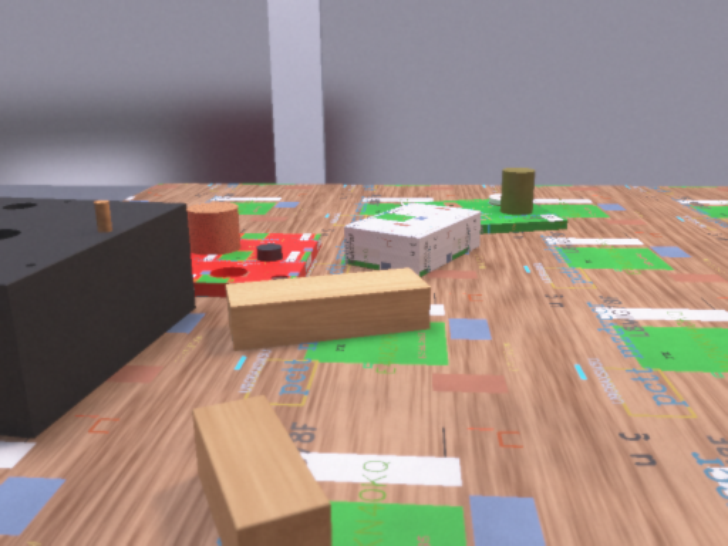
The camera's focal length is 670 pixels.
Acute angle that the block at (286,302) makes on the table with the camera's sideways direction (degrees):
15
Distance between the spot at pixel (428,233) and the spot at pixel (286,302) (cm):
16.7
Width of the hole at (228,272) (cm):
2.8
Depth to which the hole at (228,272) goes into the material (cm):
0.8
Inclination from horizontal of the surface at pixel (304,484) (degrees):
0
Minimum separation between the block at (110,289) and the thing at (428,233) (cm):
14.1
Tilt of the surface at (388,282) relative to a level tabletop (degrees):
0
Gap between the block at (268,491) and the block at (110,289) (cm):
8.5
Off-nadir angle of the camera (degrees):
72
